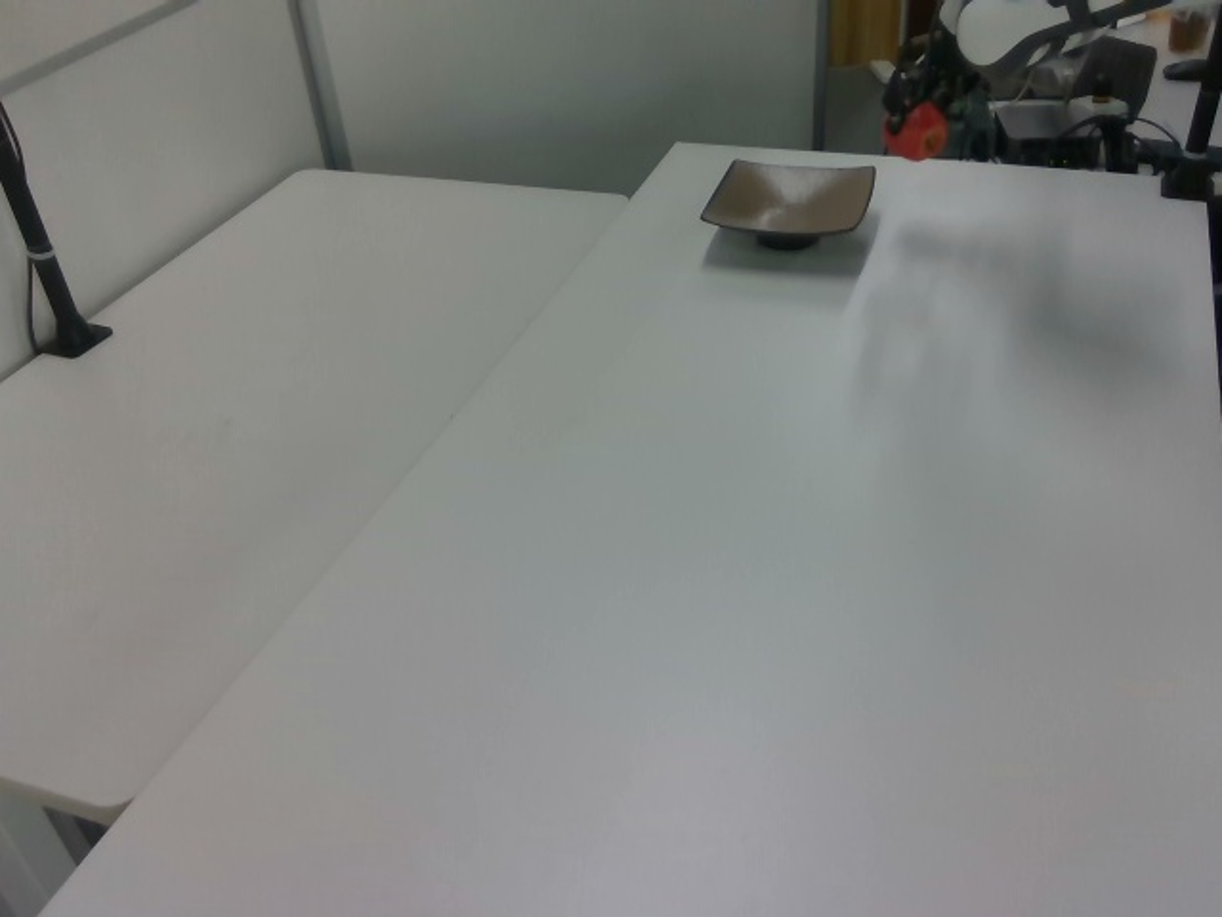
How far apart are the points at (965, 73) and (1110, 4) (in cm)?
31.0
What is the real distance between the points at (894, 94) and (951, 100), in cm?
10.5
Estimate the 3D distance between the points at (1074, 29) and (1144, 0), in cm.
7.4
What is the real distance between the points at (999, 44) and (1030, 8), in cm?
4.7
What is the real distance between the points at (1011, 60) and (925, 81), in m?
0.233
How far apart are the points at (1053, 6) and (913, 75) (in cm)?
29.0
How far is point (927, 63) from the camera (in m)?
1.397
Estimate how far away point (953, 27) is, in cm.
133.1
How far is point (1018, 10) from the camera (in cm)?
115.3
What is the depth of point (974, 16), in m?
1.188
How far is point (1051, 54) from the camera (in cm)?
121.4
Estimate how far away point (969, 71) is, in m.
1.385
